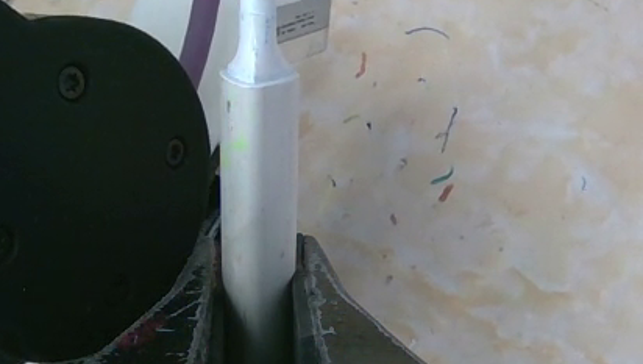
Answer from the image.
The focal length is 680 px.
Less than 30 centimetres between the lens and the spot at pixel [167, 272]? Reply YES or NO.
YES.
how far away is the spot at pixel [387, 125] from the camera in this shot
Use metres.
Roughly 0.338 metres from the viewpoint.
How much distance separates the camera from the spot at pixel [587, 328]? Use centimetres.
I'd say 30.2 centimetres.
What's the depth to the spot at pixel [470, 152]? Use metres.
It's roughly 0.329 metres from the lens.
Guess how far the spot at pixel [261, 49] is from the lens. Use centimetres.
About 10.2 centimetres.
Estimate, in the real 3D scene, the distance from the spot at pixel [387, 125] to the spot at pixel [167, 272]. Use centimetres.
Just about 22.2 centimetres.
